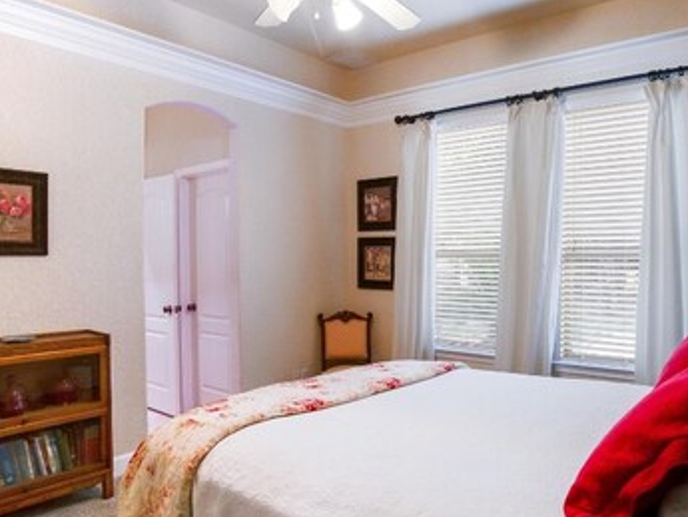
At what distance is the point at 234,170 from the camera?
3995mm

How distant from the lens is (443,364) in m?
2.72

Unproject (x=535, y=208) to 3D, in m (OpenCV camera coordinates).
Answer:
(1.29, -0.33, 3.41)

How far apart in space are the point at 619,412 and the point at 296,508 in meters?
1.21

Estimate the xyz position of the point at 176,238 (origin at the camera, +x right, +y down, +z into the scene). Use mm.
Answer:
(-1406, -171, 4825)

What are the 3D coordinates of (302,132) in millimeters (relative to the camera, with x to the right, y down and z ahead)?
(-307, -1015, 4381)

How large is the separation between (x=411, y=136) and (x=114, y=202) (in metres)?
2.12

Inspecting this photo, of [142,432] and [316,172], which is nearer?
[142,432]

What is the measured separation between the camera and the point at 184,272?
4.79 metres

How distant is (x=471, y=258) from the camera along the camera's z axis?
12.7 ft

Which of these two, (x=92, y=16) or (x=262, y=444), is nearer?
(x=262, y=444)

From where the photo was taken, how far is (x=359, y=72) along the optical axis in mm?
4702

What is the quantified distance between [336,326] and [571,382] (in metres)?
2.39

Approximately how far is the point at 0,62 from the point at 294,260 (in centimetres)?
218

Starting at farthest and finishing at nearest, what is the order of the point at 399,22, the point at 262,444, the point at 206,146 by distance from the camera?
the point at 206,146 > the point at 399,22 > the point at 262,444

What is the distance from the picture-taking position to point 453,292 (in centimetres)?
397

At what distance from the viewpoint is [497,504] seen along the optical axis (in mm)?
1177

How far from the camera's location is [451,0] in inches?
132

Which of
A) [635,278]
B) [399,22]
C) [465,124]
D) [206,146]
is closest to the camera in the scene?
[399,22]

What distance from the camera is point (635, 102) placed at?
310cm

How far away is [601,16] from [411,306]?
7.82 ft

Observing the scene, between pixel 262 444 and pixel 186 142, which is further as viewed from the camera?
pixel 186 142

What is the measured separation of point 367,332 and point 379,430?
265 cm
